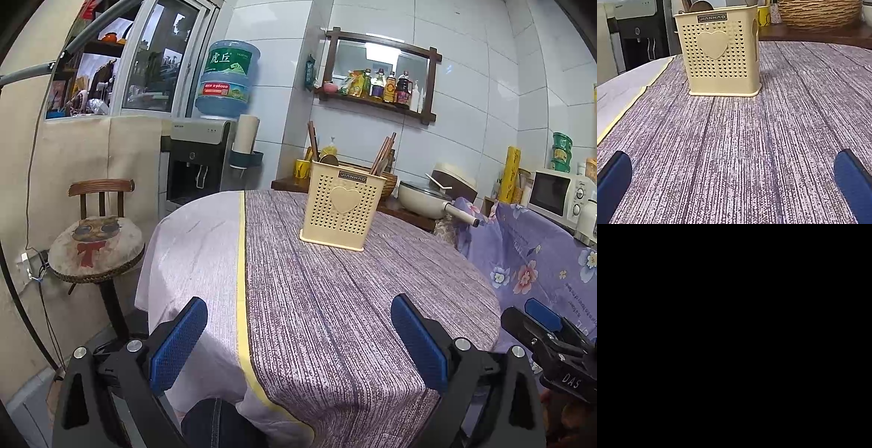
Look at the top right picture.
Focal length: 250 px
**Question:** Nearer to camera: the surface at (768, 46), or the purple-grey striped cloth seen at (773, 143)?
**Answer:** the purple-grey striped cloth seen at (773, 143)

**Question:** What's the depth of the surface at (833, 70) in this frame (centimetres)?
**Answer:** 51.4 cm

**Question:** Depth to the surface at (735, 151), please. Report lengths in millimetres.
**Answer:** 300 mm

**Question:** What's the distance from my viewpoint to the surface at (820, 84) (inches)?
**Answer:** 18.0 in

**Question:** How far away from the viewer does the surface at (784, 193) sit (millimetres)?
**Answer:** 228 mm

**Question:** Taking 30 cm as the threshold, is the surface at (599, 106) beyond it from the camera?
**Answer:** yes

